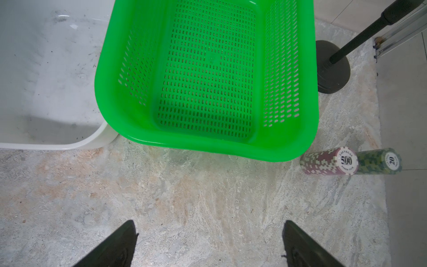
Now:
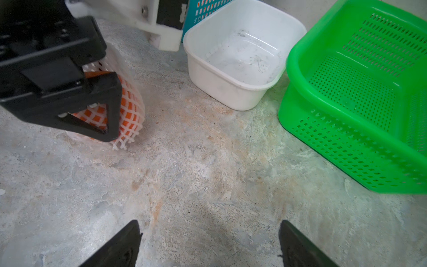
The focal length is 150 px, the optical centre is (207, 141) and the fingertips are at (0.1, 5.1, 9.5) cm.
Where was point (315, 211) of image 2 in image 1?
[210, 193]
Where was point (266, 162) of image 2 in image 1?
[158, 179]
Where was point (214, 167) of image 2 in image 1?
[112, 221]
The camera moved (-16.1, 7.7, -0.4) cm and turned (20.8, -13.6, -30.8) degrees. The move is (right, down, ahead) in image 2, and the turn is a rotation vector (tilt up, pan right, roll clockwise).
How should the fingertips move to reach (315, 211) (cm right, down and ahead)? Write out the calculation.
Same point in image 1: (210, 193)
Lens distortion: small
Corrected for the turn = (210, 193) rotated by (-20.8, 13.6, 30.8) degrees = (199, 267)
Shift in x = 199 − 315 = -116 px
Pixels from centre = 199 − 207 = -8 px
Depth = (focal length × move right − pixels from centre × move ahead) ÷ shift = (150 × (-16.1) − (-8) × (-0.4)) ÷ (-116) = (-2415 − 3.2) ÷ (-116) = -2418.2 ÷ (-116) = 20.8 cm
Right of the camera ≈ 15.1 cm
Down from the camera ≈ 9.1 cm
From the fingertips = (right, down, depth) − fingertips = (15.1, 9.1, 20.8) − (0.1, 5.1, 9.5) = (15.0, 4.0, 11.3) cm
Between the fingers? no
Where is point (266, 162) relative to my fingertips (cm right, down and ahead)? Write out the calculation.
Same point in image 1: (158, 179)
Lens distortion: small
Corrected for the turn = (158, 179) rotated by (-20.8, 13.6, 30.8) degrees = (162, 213)
Shift in x = 162 − 266 = -104 px
Pixels from centre = 162 − 207 = -45 px
Depth = (focal length × move right − pixels from centre × move ahead) ÷ shift = (150 × (-16.1) − (-45) × (-0.4)) ÷ (-104) = (-2415 − 18) ÷ (-104) = -2433 ÷ (-104) = 23.4 cm
Right of the camera ≈ 9.4 cm
Down from the camera ≈ 3.0 cm
From the fingertips = (right, down, depth) − fingertips = (9.4, 3.0, 23.4) − (0.1, 5.1, 9.5) = (9.3, -2.1, 13.9) cm
Between the fingers? no
